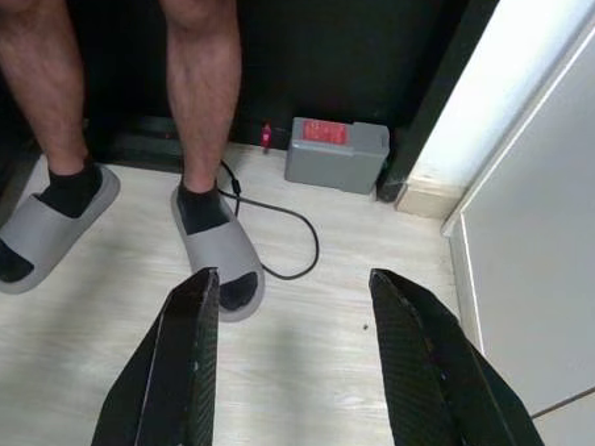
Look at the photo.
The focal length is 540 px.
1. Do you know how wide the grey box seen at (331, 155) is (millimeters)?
Looks like 119 millimeters.
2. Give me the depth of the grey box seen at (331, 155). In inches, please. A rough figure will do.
37 inches from the camera.
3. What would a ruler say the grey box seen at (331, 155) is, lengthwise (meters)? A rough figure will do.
I'd put the grey box seen at (331, 155) at 0.17 meters.
